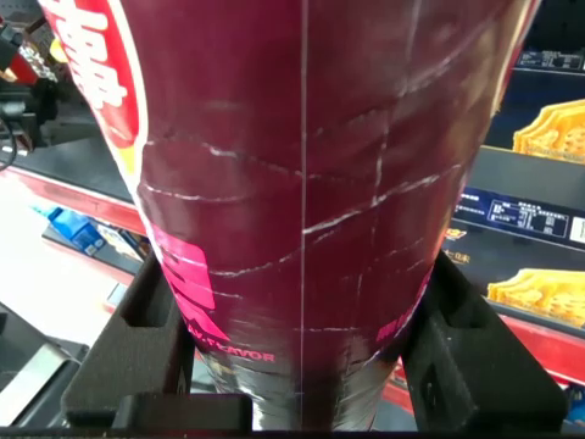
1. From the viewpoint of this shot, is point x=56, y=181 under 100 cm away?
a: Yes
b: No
a
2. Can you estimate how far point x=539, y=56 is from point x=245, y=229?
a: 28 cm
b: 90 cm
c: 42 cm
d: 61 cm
c
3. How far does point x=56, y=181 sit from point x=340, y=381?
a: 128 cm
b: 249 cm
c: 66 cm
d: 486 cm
c
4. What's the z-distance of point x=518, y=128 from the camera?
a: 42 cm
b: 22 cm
a
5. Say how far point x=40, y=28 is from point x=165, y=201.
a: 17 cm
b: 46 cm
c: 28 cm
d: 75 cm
d
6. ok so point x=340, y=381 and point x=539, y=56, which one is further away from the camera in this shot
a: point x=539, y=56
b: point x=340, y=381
a
